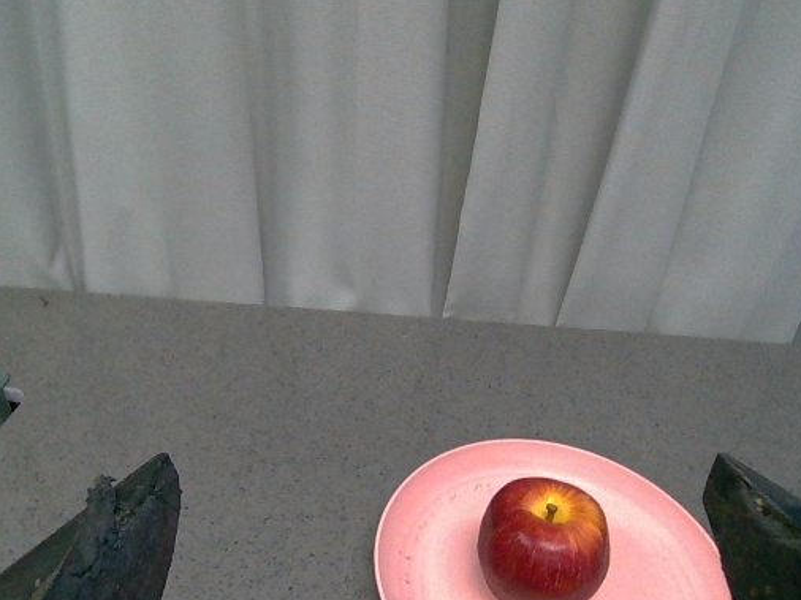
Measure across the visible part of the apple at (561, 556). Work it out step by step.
True size ~ 7.4 cm
Endpoints: (484, 517), (604, 578)
Size in pixels = sqrt((604 - 484)**2 + (578 - 517)**2) = 135 px
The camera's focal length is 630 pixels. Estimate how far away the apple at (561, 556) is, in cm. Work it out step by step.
Depth = focal length * true size / size in pixels = 630 * 7.4 / 135 = 34.5 cm
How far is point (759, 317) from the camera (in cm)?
68.8
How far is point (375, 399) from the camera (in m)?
0.578
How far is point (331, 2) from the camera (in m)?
0.547
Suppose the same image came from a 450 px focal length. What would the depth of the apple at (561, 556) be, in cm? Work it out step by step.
Depth = focal length * true size / size in pixels = 450 * 7.4 / 135 = 24.7 cm
